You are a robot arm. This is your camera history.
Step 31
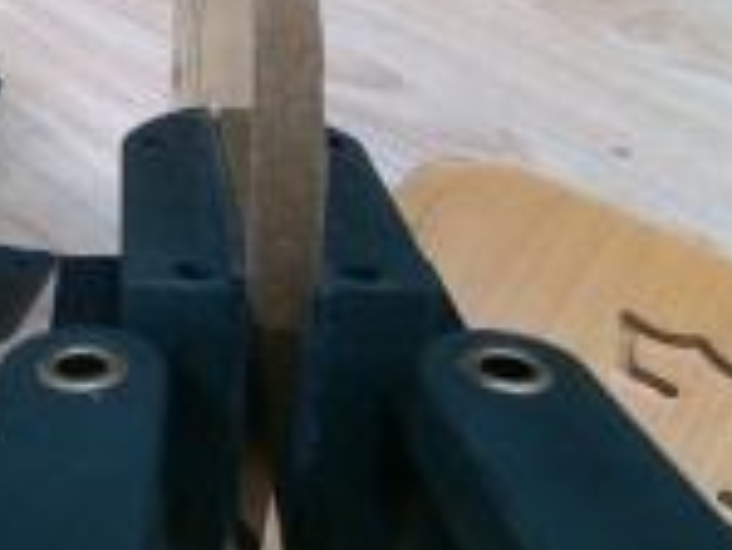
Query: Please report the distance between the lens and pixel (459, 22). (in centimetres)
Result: approximately 30.1 centimeters
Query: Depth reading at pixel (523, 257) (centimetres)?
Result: approximately 24.5 centimeters
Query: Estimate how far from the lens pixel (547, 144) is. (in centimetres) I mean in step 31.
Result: approximately 27.5 centimeters
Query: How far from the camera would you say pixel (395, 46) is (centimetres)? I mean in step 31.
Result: approximately 29.5 centimeters
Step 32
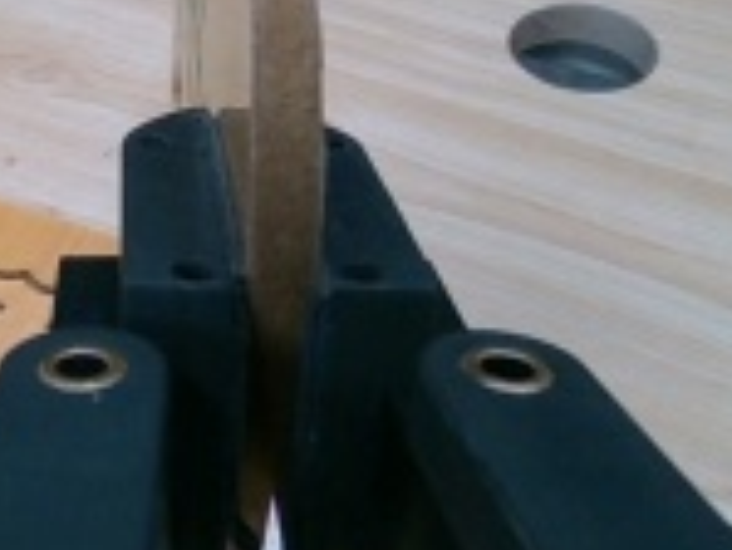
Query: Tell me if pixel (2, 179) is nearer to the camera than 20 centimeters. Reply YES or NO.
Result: NO
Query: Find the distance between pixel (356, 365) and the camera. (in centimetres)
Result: approximately 8.2 centimeters
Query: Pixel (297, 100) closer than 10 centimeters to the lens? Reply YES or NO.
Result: YES
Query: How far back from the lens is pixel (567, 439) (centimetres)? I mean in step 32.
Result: approximately 7.1 centimeters
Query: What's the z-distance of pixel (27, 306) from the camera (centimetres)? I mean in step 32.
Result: approximately 29.7 centimeters
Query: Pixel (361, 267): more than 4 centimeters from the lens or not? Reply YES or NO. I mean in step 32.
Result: YES
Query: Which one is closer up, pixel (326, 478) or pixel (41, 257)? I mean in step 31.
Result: pixel (326, 478)
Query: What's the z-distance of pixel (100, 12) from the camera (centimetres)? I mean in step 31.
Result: approximately 30.4 centimeters
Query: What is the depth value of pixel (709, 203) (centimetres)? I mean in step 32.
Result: approximately 34.5 centimeters
